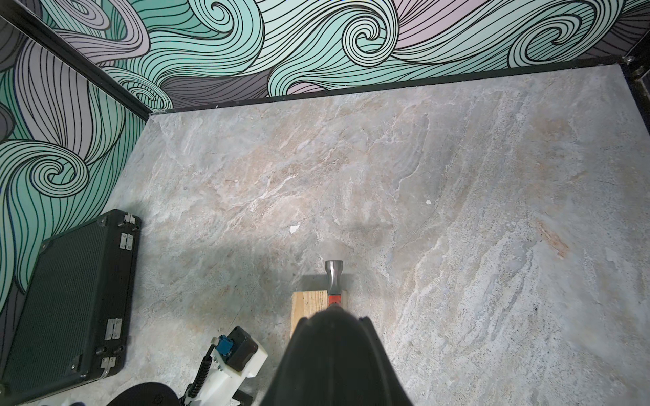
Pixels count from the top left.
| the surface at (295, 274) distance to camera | 0.402 m |
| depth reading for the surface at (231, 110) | 0.619 m |
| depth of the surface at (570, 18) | 0.392 m |
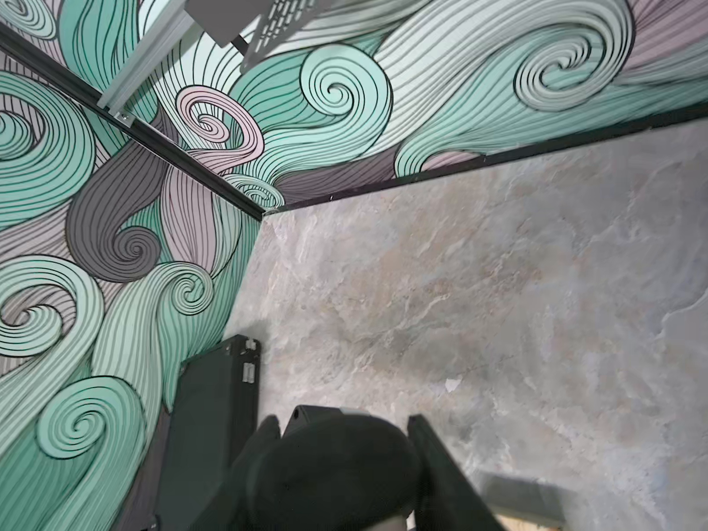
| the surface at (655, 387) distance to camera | 0.291 m |
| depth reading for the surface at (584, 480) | 0.292 m |
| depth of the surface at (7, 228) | 0.479 m |
